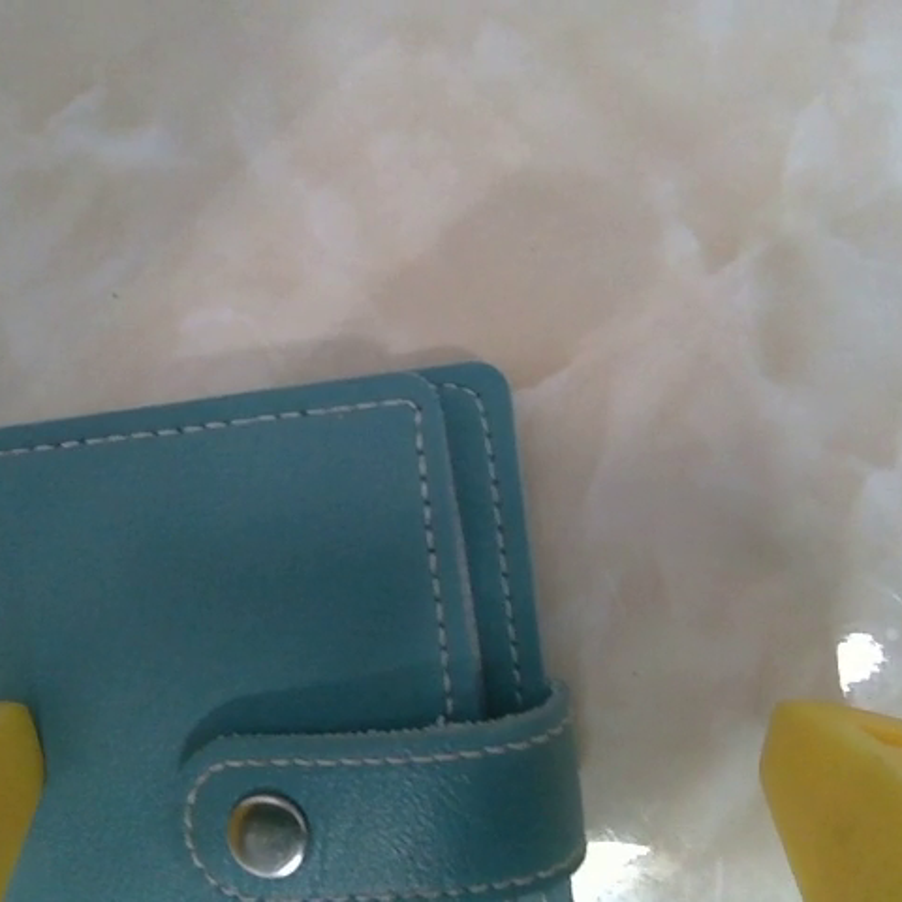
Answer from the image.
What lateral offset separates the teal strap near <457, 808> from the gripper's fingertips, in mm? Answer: 6 right
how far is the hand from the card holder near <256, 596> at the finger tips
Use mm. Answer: 27
